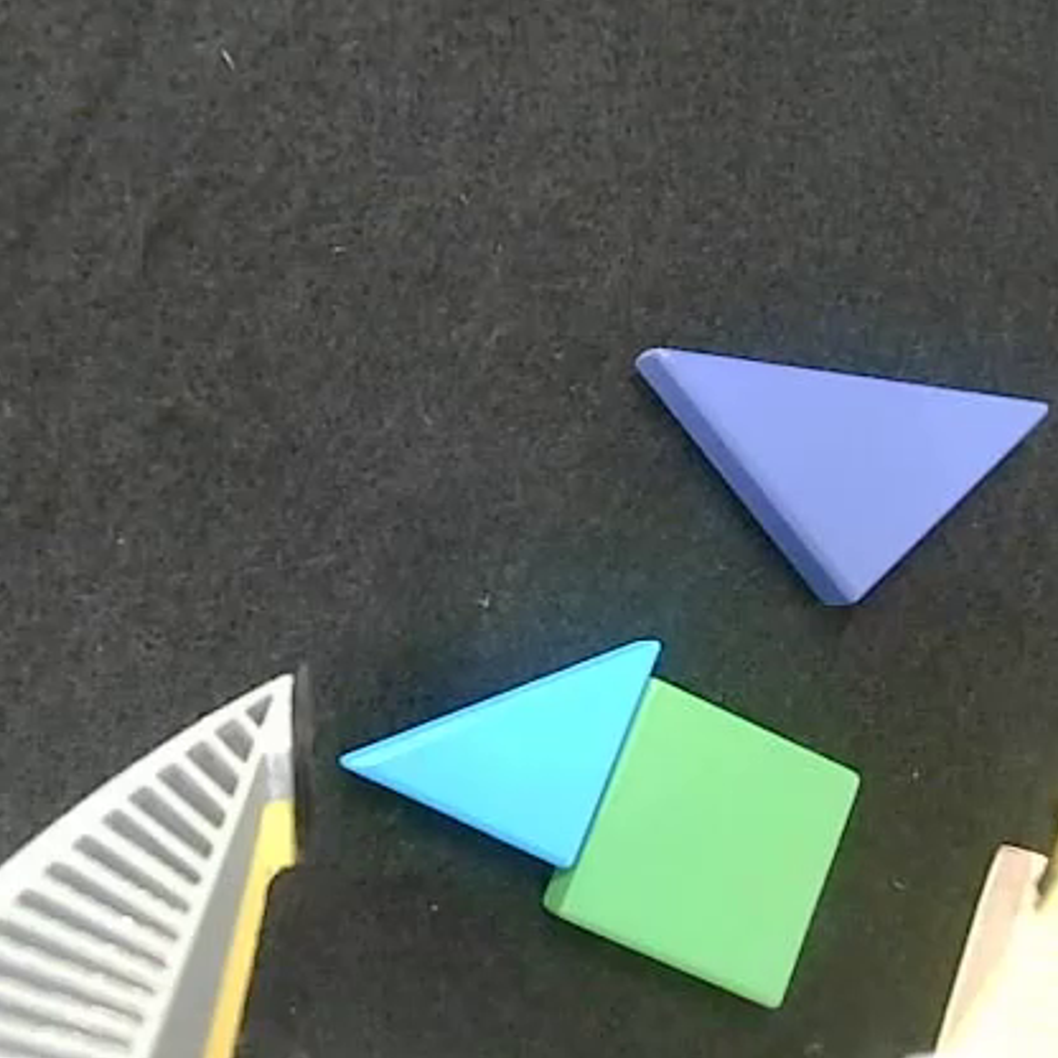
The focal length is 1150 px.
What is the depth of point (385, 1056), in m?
0.155
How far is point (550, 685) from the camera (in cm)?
15.5
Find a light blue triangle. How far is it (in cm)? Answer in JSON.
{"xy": [512, 754], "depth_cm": 15.3}
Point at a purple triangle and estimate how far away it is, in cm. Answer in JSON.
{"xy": [848, 461], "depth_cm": 16.8}
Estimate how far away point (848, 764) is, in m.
0.172
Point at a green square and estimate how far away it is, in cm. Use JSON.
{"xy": [703, 835], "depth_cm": 15.7}
